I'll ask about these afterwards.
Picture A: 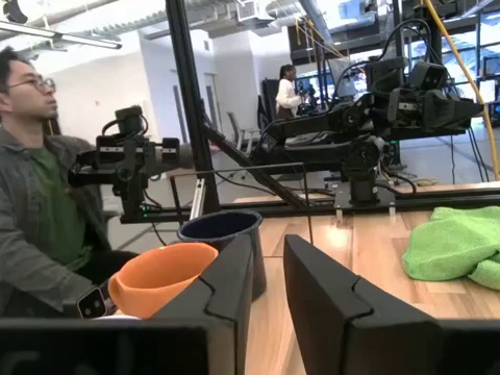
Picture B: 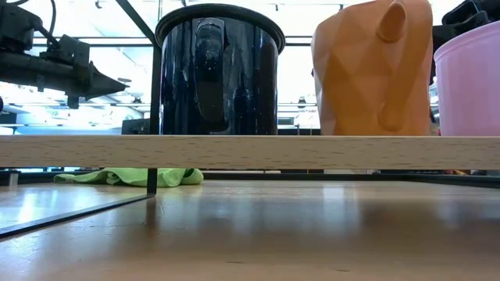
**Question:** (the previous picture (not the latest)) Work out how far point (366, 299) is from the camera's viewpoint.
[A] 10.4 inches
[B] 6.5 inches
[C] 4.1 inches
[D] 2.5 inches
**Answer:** [D] 2.5 inches

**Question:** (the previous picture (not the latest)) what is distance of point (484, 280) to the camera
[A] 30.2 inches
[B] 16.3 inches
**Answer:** [B] 16.3 inches

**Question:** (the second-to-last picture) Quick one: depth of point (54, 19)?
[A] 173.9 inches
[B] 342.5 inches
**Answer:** [A] 173.9 inches

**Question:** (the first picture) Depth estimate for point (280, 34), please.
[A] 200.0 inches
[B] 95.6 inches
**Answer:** [A] 200.0 inches

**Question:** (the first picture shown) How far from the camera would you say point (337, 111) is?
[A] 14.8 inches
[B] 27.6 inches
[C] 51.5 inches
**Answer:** [B] 27.6 inches

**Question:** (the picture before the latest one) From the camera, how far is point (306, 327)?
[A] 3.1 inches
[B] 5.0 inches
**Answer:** [A] 3.1 inches

